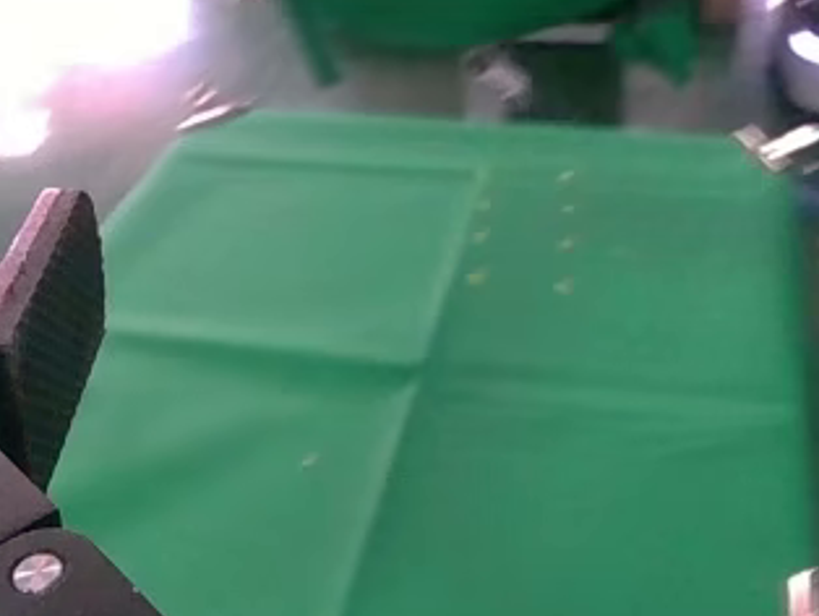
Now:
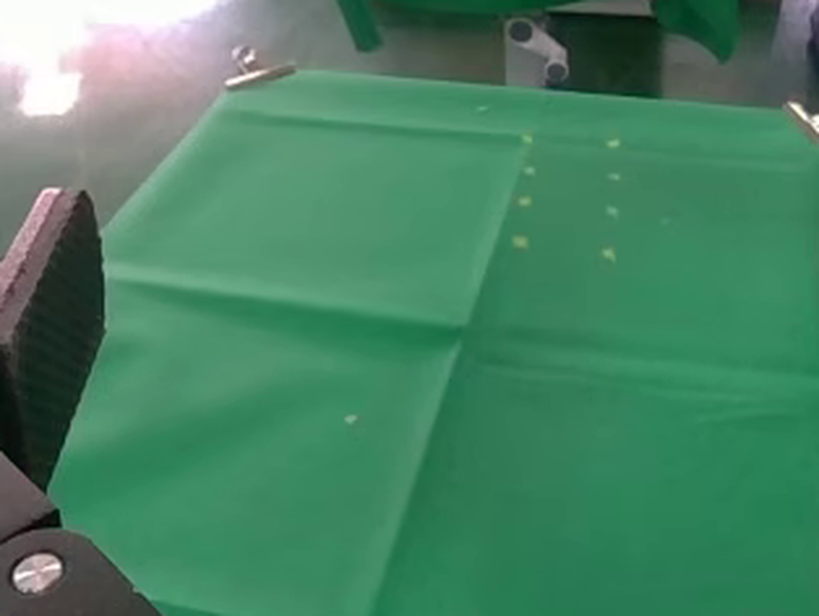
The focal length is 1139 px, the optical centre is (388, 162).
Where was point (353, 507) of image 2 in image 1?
[312, 548]
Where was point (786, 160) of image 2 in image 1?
[737, 187]
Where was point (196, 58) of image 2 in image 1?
[160, 97]
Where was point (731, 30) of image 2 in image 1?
[687, 55]
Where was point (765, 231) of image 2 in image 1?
[717, 258]
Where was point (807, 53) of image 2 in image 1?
[766, 76]
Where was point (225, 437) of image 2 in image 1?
[184, 481]
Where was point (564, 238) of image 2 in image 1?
[520, 271]
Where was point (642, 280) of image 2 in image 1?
[598, 311]
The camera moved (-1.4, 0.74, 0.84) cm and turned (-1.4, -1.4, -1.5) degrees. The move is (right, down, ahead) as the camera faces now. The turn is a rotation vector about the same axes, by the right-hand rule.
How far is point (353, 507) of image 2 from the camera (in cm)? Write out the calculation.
Match in image 1: (312, 548)
Lens distortion: small
With the camera's turn undone = (312, 548) rotated by (1.4, 1.4, 1.5) degrees = (331, 515)
Shift in x = 331 - 353 = -22 px
Pixels from centre = 331 - 388 = -57 px
Depth = (focal length * move right - pixels from centre * move ahead) / shift = (1139 * (-1.4) - (-57) * 0.84) / (-22) = (-1594.6 - (-47.88)) / (-22) = -1546.72 / (-22) = 70.3 cm
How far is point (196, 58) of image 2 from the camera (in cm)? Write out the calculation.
Match in image 1: (160, 97)
Lens distortion: small
With the camera's turn undone = (160, 97) rotated by (1.4, 1.4, 1.5) degrees = (191, 64)
Shift in y = 64 - 58 = 6 px, too small to triangulate
Depth ≈ 260.7 cm
